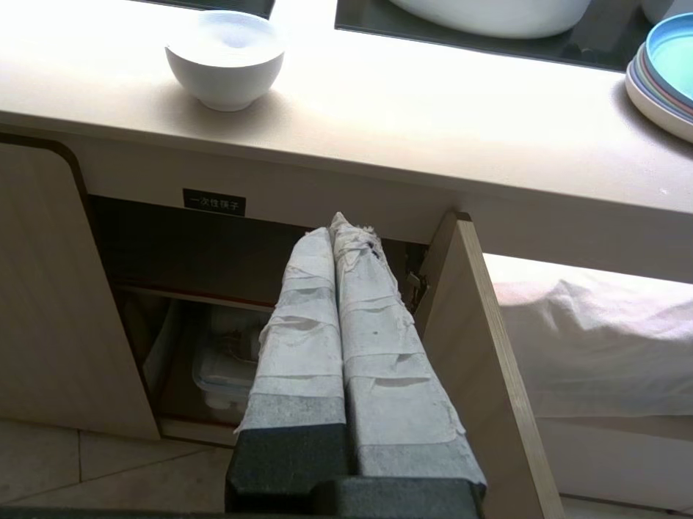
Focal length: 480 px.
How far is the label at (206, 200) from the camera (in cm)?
51.8
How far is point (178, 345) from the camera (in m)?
1.184
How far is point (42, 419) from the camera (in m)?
1.088
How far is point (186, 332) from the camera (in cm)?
119.9
